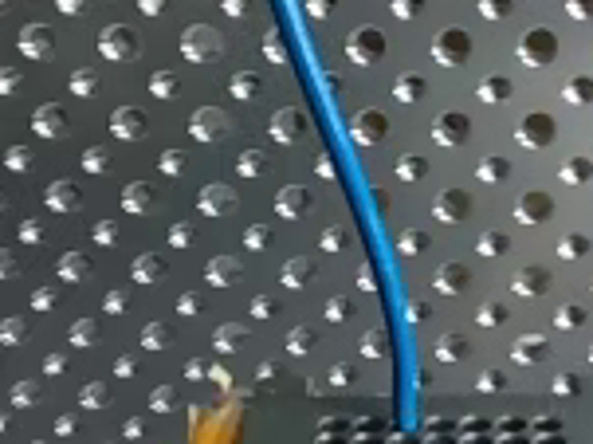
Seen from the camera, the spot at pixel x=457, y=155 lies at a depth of 28.6 cm.
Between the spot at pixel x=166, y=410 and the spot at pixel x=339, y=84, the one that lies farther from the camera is the spot at pixel x=166, y=410.
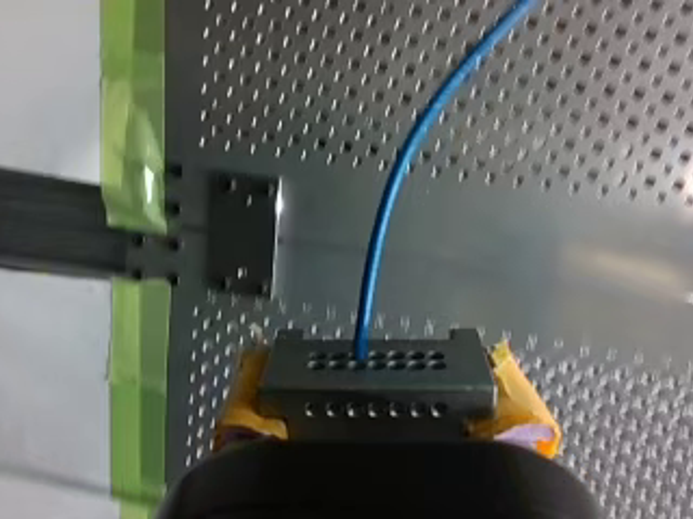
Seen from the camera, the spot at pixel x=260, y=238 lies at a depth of 51.3 cm.
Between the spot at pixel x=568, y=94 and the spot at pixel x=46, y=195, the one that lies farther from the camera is the spot at pixel x=46, y=195.
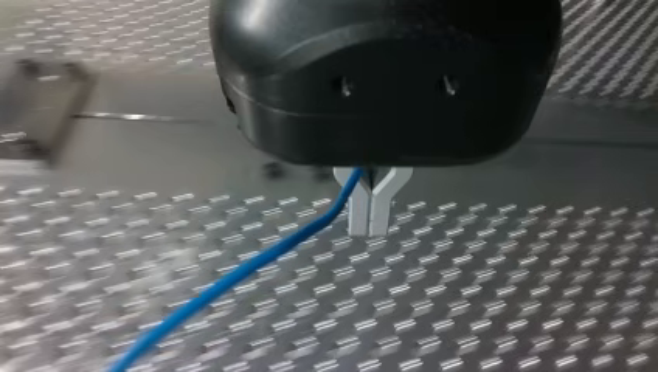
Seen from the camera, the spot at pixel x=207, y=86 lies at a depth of 34.5 cm.
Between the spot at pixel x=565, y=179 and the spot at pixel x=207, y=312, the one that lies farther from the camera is the spot at pixel x=565, y=179.
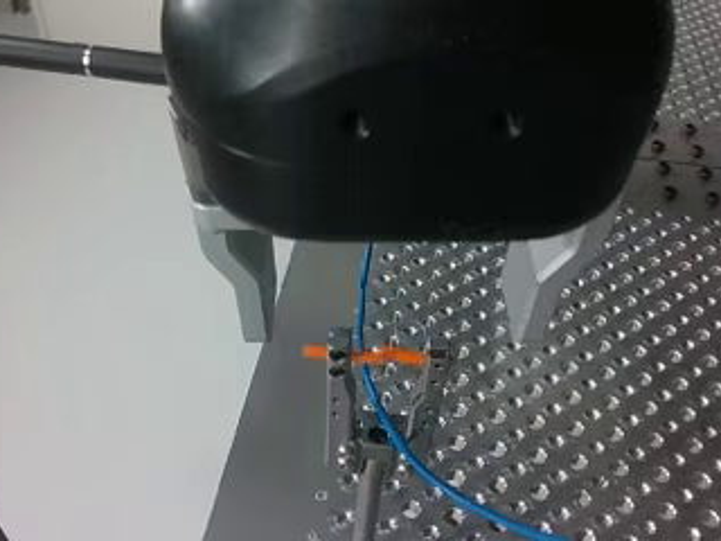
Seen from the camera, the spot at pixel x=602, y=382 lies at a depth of 38.0 cm.
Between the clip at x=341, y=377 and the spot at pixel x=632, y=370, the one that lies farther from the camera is the spot at pixel x=632, y=370.
